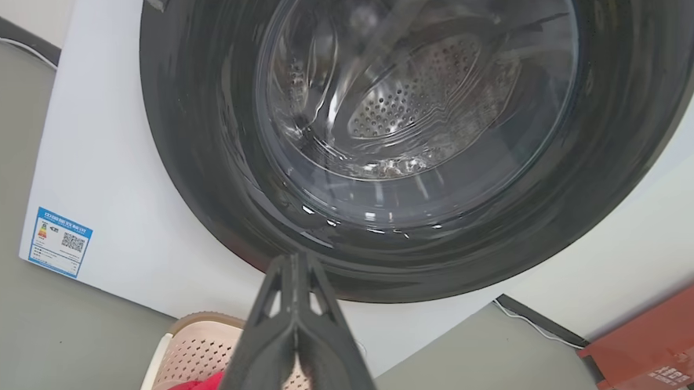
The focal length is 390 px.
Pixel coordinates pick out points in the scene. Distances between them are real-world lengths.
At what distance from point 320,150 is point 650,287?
1168mm

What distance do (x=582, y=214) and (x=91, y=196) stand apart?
519mm

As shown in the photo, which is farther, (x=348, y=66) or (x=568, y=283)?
(x=568, y=283)

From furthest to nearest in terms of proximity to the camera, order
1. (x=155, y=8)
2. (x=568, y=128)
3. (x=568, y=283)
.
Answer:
(x=568, y=283) → (x=568, y=128) → (x=155, y=8)

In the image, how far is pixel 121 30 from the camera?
0.971 feet

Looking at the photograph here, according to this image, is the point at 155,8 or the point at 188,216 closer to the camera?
the point at 155,8

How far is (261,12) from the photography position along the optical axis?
308 millimetres

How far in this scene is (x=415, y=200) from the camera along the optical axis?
0.433 metres

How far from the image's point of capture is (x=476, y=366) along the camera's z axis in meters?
0.900

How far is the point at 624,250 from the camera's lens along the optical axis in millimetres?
1030

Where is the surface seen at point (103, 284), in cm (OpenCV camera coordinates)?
(-33.1, 12.2, 47.0)

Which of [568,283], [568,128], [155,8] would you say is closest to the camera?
[155,8]

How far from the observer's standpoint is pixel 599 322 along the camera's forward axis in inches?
47.66

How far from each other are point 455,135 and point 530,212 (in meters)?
0.110

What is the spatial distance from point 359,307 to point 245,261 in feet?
0.597

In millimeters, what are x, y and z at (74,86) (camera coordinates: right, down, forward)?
(-251, -101, 319)

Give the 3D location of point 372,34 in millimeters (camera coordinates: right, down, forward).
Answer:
(21, -148, 357)

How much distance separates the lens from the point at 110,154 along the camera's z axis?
361 mm

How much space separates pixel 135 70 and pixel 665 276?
135.0 centimetres

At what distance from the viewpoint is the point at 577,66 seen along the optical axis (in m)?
0.355

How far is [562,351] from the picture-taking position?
118.9 centimetres

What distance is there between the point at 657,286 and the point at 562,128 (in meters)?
1.036
